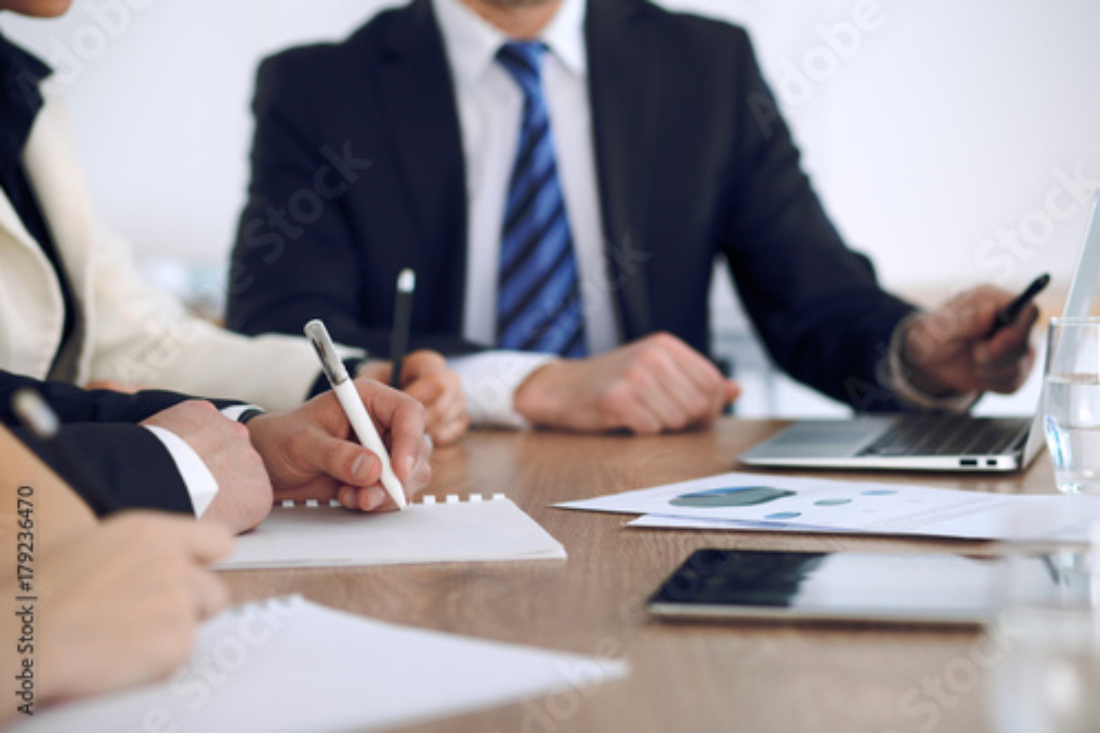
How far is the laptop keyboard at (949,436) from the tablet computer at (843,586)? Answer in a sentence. The distance is about 0.53 meters.
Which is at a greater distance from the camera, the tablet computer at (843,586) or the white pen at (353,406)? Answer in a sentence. That would be the white pen.
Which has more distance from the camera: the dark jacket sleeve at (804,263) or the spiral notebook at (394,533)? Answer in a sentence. The more distant is the dark jacket sleeve.
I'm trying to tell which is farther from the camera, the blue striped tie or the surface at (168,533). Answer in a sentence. The more distant is the blue striped tie.
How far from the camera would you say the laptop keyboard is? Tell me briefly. 1.40 meters, roughly.
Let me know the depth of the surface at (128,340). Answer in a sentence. It's about 1.71 meters away.
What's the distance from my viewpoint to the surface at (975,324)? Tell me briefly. 1.61 meters.
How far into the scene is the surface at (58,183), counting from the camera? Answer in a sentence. Its depth is about 1.61 meters.
